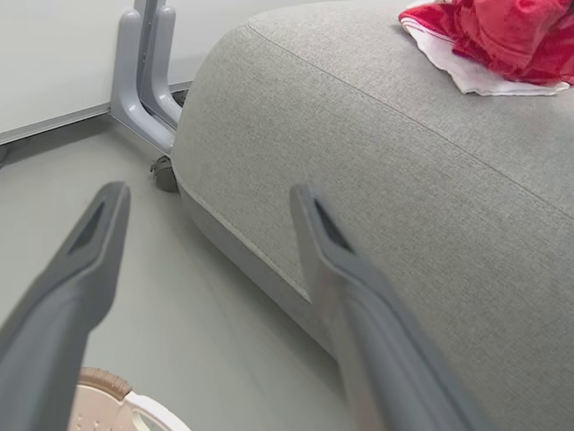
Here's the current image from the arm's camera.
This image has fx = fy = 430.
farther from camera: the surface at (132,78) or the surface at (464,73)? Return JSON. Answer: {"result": "surface at (132,78)"}
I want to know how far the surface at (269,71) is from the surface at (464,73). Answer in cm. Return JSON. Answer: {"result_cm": 18.3}
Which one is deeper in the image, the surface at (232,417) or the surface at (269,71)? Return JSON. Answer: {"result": "surface at (232,417)"}
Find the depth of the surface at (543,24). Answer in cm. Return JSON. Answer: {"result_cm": 37.8}
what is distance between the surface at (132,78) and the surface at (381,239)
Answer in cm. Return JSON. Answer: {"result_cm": 50.8}
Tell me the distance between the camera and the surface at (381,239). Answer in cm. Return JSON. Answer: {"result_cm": 39.7}
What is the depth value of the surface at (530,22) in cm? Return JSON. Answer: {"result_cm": 37.7}
